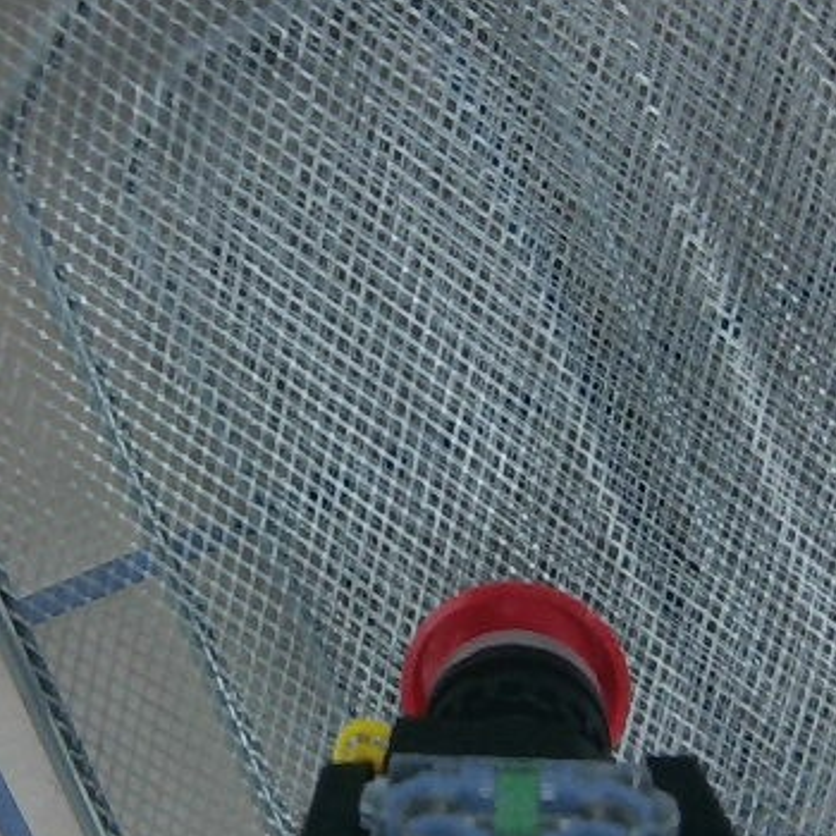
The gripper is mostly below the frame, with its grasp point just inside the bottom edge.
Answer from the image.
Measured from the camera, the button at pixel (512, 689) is 170 mm away.
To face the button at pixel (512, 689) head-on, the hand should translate 2 mm to the right and 16 mm up.
